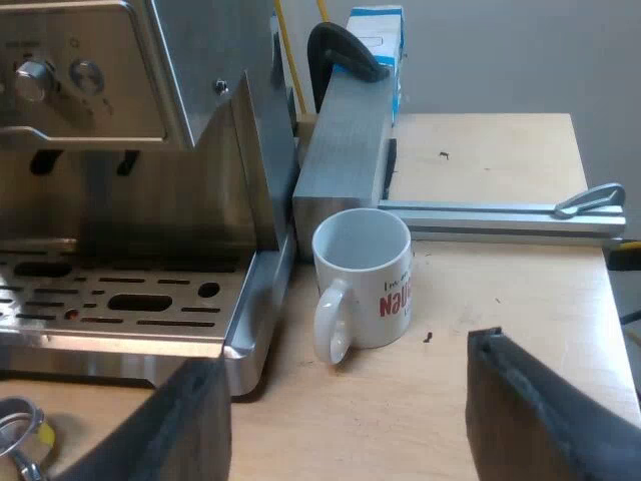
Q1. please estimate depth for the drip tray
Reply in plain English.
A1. About 534 millimeters from the camera.

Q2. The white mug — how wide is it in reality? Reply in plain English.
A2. The white mug: about 76 millimeters.

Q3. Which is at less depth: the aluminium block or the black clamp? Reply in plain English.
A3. That's the aluminium block.

